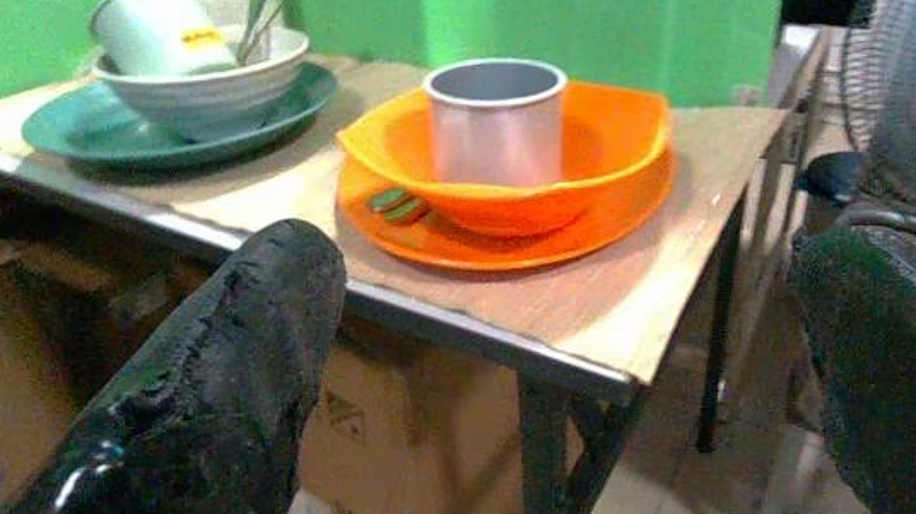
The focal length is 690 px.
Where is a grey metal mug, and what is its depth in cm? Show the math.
Location: (496, 116)
Endpoints: (431, 122), (561, 122)
Size in pixels = 561 − 431 = 130 px
Real size ≈ 7.3 cm
Distance from the camera = focal length × real size / size in pixels = 690 × 7.3 / 130 = 38.7 cm
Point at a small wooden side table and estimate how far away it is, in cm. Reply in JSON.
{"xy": [660, 292], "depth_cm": 35.0}
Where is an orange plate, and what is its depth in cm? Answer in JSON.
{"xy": [487, 245], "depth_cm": 37.0}
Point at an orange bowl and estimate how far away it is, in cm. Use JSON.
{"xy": [609, 146], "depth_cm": 43.4}
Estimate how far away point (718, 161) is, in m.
0.473
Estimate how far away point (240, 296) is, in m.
0.077
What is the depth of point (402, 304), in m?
0.349
